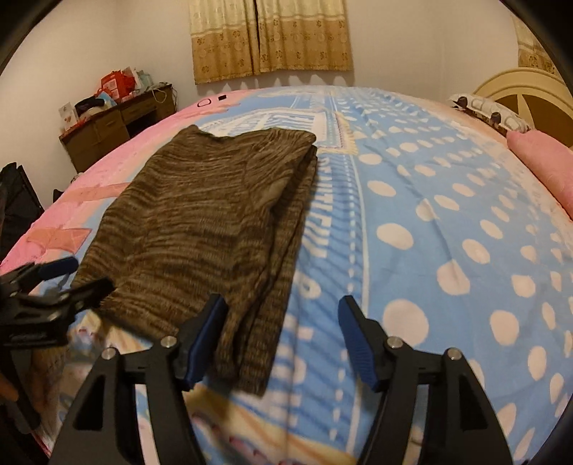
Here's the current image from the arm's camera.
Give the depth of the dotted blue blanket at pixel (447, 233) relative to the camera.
Approximately 0.147 meters.

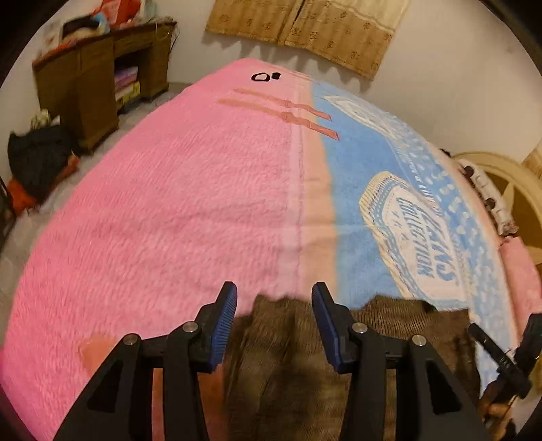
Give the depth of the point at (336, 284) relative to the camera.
Approximately 0.205 meters.

